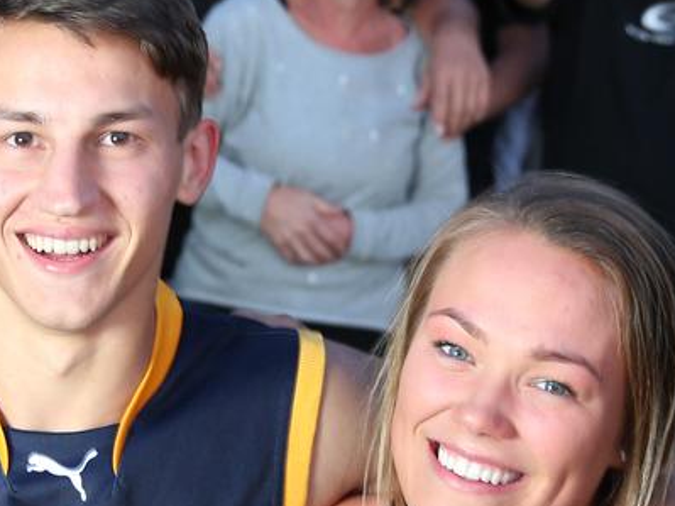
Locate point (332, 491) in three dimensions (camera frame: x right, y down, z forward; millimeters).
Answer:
(-8, 307, 2464)

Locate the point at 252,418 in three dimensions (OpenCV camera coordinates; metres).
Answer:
(-0.11, 0.21, 2.42)

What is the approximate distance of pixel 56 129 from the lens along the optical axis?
2.25 metres

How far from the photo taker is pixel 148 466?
91.6 inches

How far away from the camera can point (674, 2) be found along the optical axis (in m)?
4.35

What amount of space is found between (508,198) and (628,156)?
2.07 meters

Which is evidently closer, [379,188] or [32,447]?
[32,447]

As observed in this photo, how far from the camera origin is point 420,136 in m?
4.22

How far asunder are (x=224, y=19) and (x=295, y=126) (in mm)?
286

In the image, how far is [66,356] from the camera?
7.56ft

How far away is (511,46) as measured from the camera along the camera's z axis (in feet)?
15.2

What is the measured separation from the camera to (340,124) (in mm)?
4132

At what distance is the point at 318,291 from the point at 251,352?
1649 millimetres

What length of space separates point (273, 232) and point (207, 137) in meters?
1.60

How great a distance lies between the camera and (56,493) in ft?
7.49

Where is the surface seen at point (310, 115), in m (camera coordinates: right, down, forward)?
(-0.06, -0.30, 4.13)

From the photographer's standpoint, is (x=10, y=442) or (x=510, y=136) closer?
(x=10, y=442)

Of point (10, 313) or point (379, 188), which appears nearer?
point (10, 313)

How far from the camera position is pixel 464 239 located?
7.60 ft

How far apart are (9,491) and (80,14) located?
0.58m

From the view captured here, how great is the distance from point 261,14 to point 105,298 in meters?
1.97
